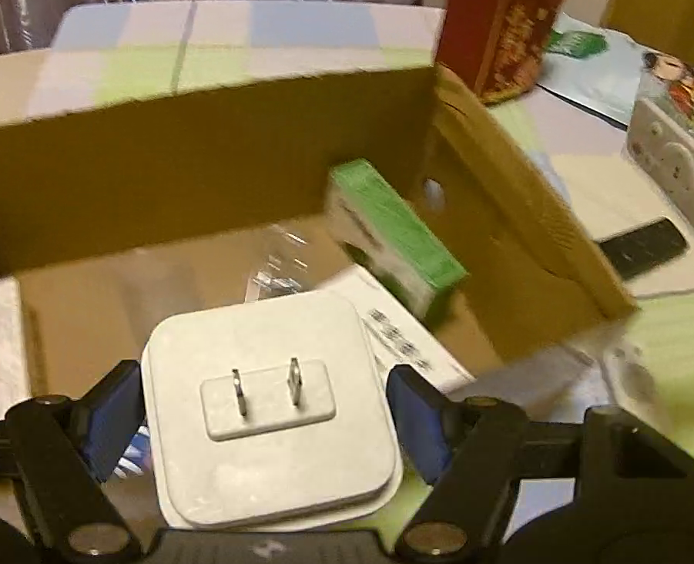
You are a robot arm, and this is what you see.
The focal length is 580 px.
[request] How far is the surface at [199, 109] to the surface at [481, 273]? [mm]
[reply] 209 mm
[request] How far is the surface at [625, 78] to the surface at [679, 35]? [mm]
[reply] 379 mm
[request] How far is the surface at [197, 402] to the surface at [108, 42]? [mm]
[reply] 552 mm
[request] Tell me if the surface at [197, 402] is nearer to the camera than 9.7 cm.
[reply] no
